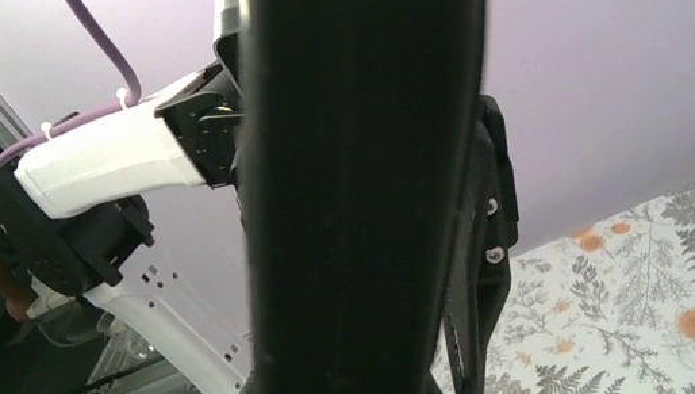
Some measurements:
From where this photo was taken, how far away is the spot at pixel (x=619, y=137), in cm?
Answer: 76.3 cm
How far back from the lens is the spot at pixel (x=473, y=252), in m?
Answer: 0.189 m
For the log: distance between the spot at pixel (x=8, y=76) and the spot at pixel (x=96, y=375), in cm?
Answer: 62.2 cm
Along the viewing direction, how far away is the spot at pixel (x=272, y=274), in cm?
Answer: 5.5 cm
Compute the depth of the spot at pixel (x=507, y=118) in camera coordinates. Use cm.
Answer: 75.6 cm
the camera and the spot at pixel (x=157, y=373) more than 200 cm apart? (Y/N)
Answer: N
